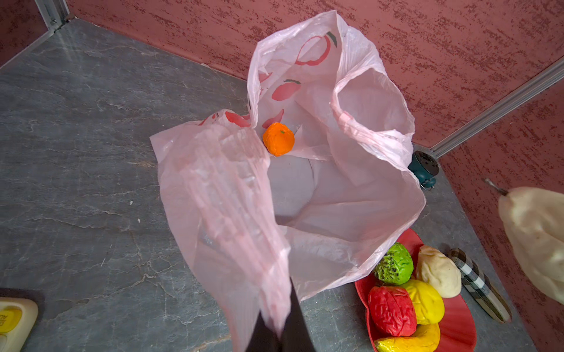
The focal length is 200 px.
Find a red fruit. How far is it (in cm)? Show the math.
Pixel: (390, 304)
Edges: (370, 312), (414, 310)
Size in the image = √((414 − 370)² + (312 − 310)²) = 44 px
Physical size ≈ 6.5 cm
Distance from the camera = focal length × physical size ÷ size in the image = 200 × 6.5 ÷ 44 = 29.5 cm
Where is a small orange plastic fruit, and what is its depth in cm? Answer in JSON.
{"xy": [279, 140], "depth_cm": 37.1}
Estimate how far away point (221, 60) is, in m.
0.524
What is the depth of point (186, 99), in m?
0.429
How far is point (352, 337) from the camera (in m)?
0.314
